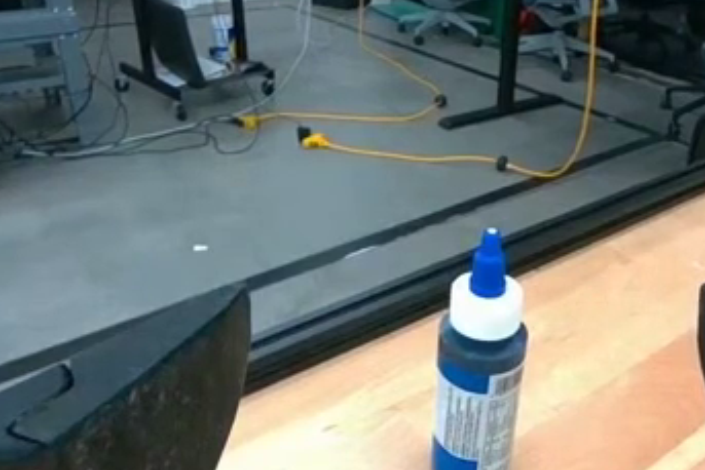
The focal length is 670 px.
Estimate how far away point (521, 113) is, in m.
3.113
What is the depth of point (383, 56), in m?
3.882
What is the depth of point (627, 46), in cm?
356.1
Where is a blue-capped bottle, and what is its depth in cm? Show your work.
Position in the image: (481, 331)
Opposite edges: (439, 356), (522, 366)
Span in the image = sqrt((522 - 439)^2 + (366 - 356)^2) = 84 px
Real span ≈ 3.2 cm
Distance from the camera = focal length * real span / span in the image = 670 * 3.2 / 84 = 25.5 cm
